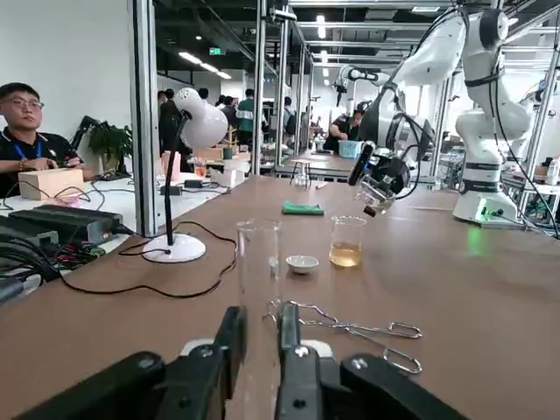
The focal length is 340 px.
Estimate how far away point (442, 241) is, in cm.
96.2
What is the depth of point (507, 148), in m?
1.156
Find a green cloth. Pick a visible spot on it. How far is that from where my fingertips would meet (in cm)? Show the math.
Where the fingertips would meet: pixel (263, 325), depth: about 15.6 cm
Green cloth: pixel (289, 209), depth: about 119.7 cm
Forward = object depth - fingertip depth = 119.7 - 15.6 = 104.1 cm
Right of the fingertips: about 3.5 cm
Down from the fingertips: about -6.9 cm
Distance = sqrt(forward^2 + right^2 + down^2) = sqrt(104.1^2 + 3.5^2 + (-6.9)^2) = 104.4 cm
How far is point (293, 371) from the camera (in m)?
0.099
